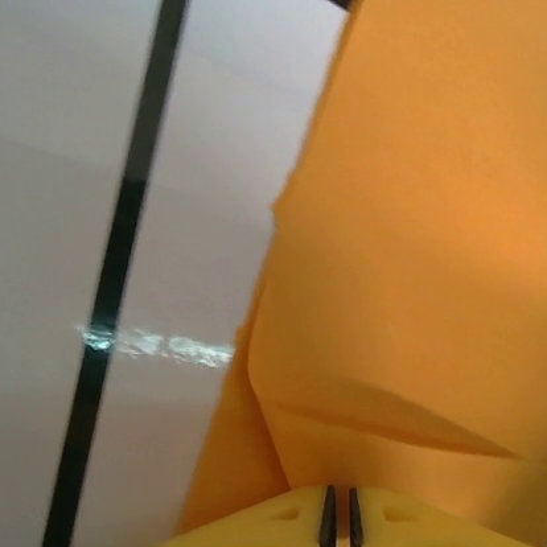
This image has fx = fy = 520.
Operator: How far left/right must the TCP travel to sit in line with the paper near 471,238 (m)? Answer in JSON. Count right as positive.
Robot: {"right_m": 0.028}
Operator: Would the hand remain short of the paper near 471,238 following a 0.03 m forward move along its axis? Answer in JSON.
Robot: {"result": true}
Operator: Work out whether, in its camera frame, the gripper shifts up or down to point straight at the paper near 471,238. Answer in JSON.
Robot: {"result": "up"}
